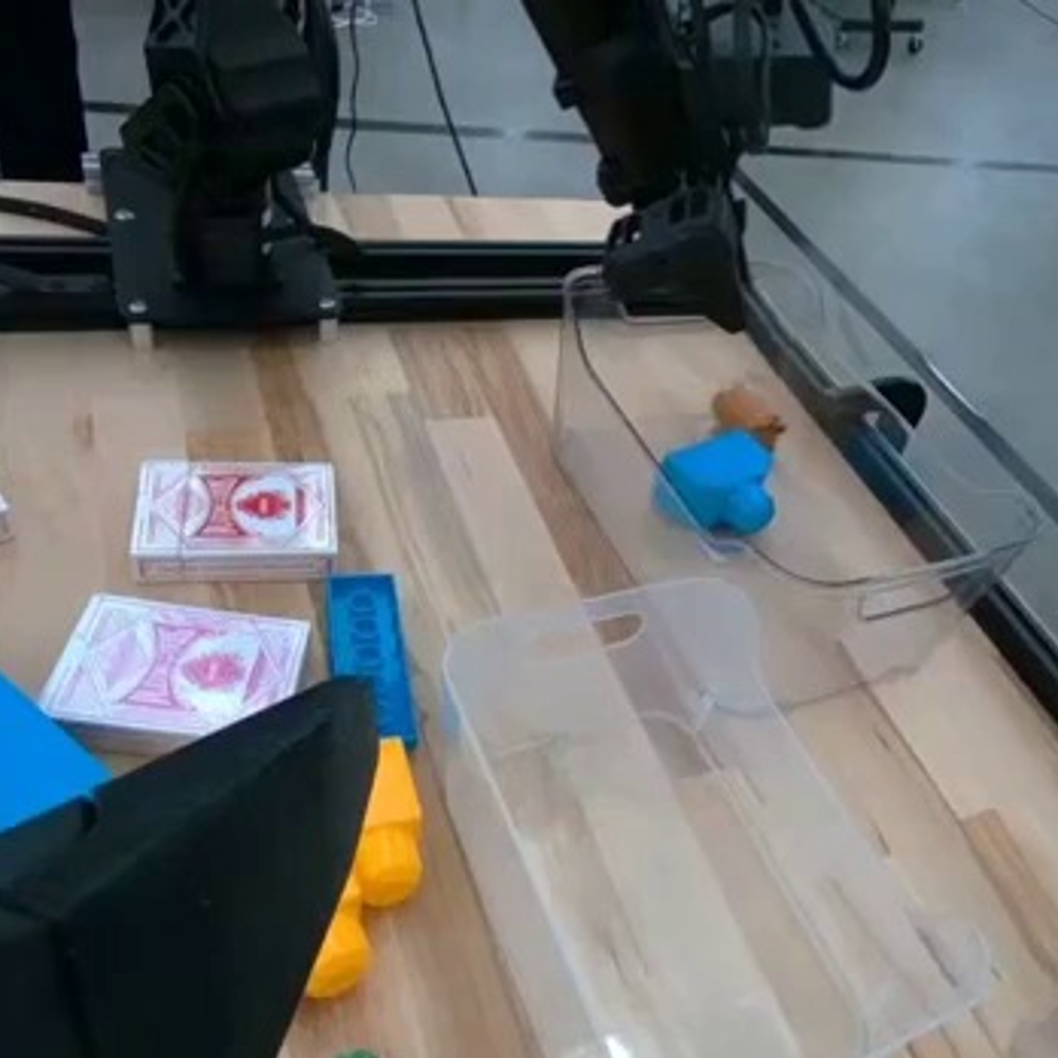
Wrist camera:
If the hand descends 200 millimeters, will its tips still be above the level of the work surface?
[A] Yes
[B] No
A
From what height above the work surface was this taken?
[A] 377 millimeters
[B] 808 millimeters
A
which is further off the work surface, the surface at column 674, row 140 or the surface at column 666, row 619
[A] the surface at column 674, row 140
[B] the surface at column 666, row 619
A
